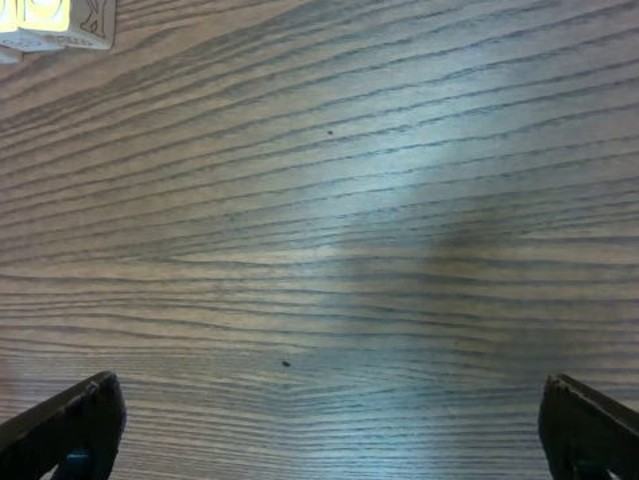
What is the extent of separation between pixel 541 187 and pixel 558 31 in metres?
0.066

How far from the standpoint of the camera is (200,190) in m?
0.231

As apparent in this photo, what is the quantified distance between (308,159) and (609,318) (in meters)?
0.156

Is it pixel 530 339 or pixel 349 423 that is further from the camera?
pixel 349 423

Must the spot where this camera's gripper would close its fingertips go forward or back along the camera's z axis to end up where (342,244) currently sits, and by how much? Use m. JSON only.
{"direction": "forward", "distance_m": 0.120}

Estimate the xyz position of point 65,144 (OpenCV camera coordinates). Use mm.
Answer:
(-145, -55, 249)

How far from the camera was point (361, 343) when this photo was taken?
21.9cm

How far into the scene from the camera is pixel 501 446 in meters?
0.208

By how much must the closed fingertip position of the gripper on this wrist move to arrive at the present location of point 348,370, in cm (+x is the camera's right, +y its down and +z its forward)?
(1.3, 3.3, 12.8)

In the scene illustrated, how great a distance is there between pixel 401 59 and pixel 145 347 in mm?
208

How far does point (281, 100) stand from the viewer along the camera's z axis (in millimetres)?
213

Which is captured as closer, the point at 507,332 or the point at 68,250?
the point at 507,332

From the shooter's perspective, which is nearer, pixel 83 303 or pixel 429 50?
pixel 429 50

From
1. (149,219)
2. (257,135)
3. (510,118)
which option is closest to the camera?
(510,118)

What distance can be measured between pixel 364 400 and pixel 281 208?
0.353 ft

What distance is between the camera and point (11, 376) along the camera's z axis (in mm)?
282

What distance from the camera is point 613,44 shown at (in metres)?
0.175

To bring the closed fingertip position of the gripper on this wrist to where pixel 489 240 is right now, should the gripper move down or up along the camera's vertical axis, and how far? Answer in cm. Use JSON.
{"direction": "up", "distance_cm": 3.4}

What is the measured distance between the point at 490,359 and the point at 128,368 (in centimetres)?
20.3

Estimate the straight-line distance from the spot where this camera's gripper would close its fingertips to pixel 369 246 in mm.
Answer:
123

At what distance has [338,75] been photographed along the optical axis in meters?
0.205

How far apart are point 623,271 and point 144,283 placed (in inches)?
9.48

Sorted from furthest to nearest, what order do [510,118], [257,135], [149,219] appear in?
[149,219] > [257,135] > [510,118]

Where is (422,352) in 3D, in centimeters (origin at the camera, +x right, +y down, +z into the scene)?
(5.1, 5.5, 21.2)

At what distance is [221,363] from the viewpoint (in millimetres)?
241

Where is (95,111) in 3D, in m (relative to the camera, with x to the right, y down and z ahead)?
(-0.125, -0.071, 0.241)

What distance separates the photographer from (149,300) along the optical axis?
0.812ft
